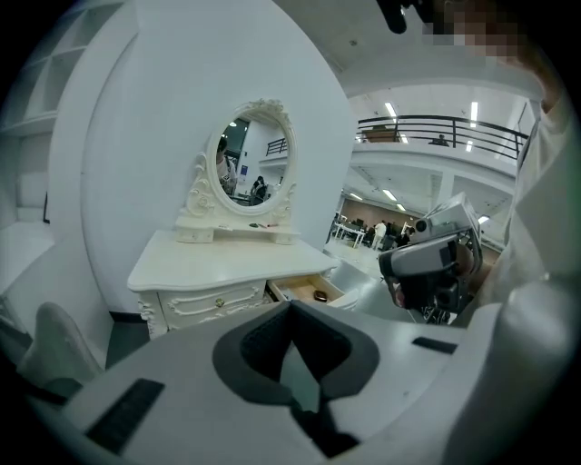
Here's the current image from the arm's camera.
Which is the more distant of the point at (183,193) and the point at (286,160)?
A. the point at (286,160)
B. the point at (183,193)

A

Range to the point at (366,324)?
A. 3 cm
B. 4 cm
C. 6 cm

C

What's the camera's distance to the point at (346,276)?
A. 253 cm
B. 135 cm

A

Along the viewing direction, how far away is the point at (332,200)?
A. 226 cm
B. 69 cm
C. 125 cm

C

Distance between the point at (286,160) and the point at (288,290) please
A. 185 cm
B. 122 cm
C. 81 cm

C

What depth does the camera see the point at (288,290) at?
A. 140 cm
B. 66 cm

B

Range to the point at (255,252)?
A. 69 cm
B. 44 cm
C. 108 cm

A

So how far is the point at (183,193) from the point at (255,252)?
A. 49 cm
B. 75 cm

A

